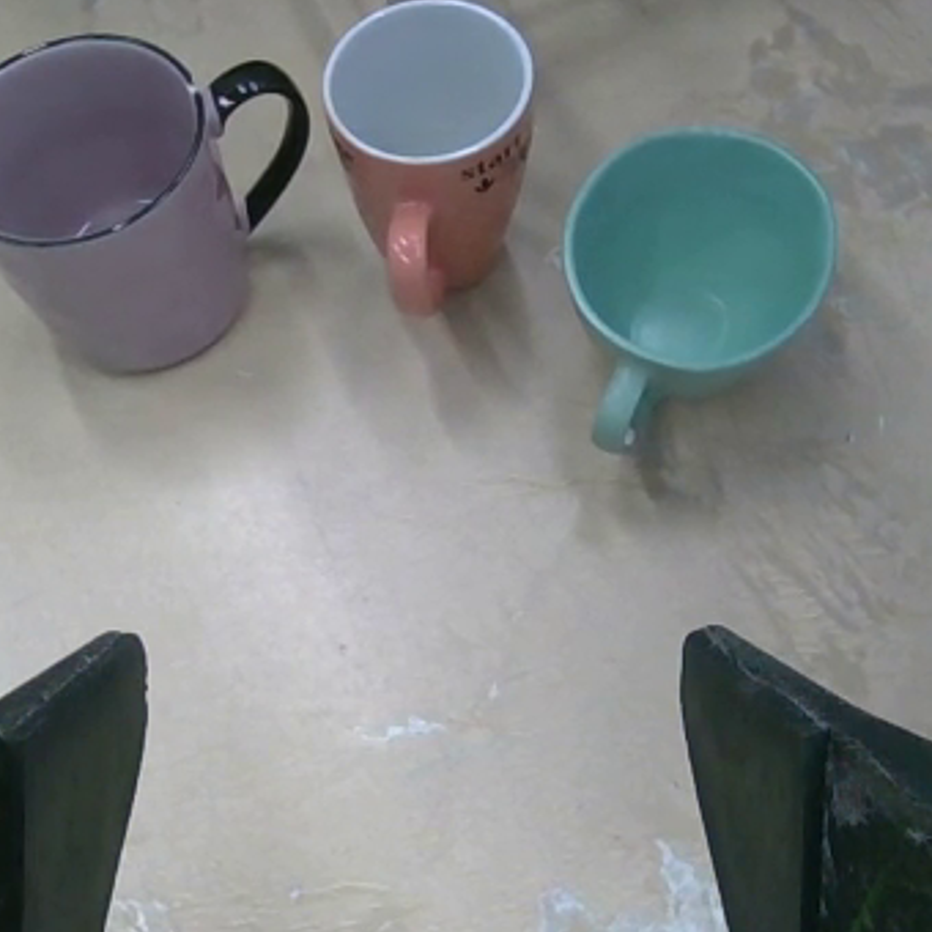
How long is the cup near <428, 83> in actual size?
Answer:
My estimate is 9.6 centimeters.
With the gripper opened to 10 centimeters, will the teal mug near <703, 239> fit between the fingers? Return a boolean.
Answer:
true
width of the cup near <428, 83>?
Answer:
I'd put it at 6.1 centimeters.
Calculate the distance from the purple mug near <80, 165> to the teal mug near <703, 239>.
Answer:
The distance is about 23.1 centimeters.
